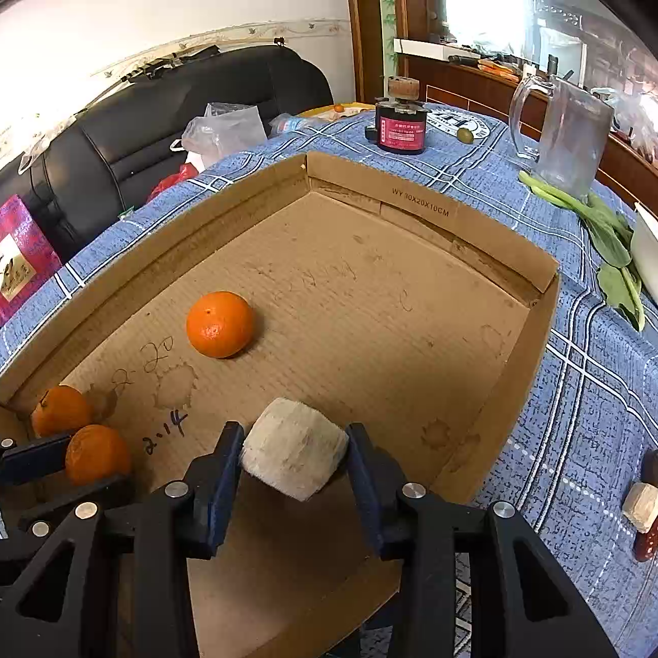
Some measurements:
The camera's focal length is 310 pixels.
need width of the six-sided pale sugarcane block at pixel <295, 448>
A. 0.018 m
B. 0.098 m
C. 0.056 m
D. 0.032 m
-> D.
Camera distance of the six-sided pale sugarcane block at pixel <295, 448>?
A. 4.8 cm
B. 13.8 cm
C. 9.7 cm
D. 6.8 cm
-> C.
